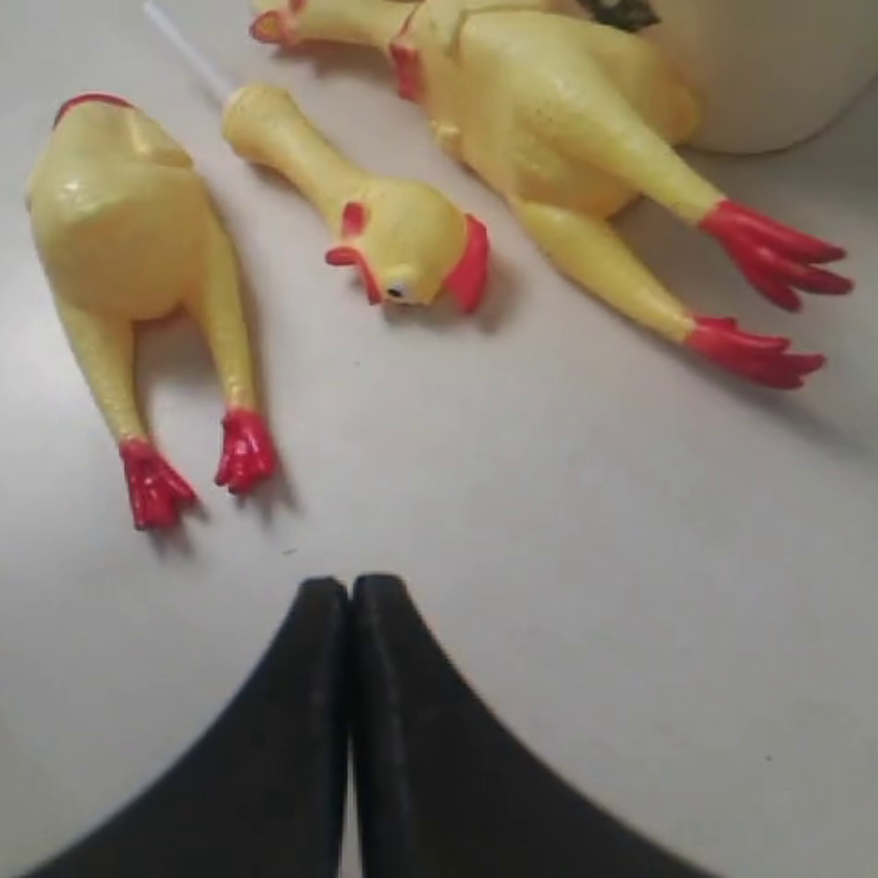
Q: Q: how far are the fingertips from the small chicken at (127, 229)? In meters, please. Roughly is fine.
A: 0.29 m
